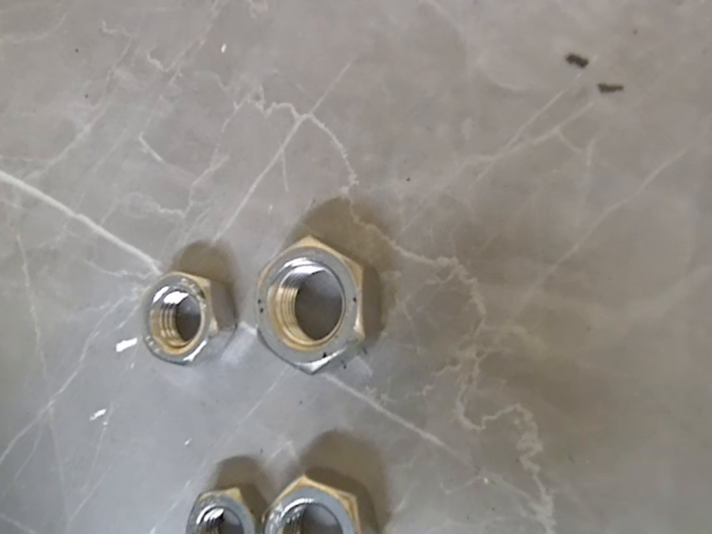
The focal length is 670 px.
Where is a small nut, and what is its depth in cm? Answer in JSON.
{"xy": [190, 305], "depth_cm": 16.0}
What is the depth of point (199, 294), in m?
0.151
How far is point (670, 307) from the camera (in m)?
0.130
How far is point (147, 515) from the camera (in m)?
0.160
